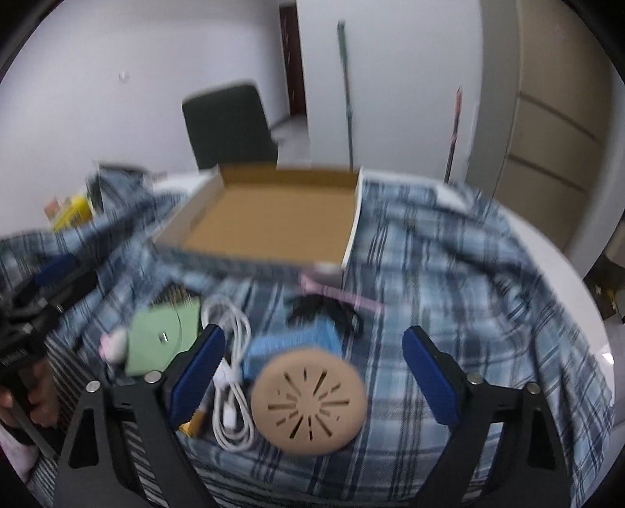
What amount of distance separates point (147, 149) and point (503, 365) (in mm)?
2180

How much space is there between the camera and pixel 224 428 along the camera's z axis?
0.140 m

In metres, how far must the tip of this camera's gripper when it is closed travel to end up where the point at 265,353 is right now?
0.060

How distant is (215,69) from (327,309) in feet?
9.090

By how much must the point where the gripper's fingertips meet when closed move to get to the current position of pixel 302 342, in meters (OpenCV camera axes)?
(-0.008, 0.024, 0.043)

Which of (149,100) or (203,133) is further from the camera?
(149,100)

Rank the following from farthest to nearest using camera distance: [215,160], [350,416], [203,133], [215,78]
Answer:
1. [215,78]
2. [215,160]
3. [203,133]
4. [350,416]

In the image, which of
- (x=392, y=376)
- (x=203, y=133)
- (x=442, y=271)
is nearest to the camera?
(x=392, y=376)

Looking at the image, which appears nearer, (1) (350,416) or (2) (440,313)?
(1) (350,416)

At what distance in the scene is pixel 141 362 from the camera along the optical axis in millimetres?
167

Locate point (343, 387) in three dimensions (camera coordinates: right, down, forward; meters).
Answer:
(0.020, 0.079, 0.135)

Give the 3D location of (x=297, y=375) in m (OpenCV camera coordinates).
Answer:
(-0.009, 0.074, 0.143)

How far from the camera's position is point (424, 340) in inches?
3.46

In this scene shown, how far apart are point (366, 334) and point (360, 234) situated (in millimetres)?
134

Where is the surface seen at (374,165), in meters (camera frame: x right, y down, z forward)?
(0.375, -0.570, 1.313)

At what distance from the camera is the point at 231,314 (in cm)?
21.7

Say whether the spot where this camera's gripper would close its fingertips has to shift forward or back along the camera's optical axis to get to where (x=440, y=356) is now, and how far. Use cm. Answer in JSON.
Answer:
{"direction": "back", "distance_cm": 5.2}

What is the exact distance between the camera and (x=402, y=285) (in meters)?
0.236

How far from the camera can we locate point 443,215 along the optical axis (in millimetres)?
272

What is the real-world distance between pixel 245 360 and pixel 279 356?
3.4 centimetres

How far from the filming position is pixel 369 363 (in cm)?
18.3

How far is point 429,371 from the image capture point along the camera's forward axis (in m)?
0.076

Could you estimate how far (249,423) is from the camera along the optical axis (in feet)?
0.479

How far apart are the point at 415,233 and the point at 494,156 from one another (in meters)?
0.878

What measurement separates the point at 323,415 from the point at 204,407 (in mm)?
105

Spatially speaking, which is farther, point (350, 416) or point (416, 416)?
point (416, 416)

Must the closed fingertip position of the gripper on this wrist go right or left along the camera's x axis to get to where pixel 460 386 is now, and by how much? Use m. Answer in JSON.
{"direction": "right", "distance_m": 0.048}
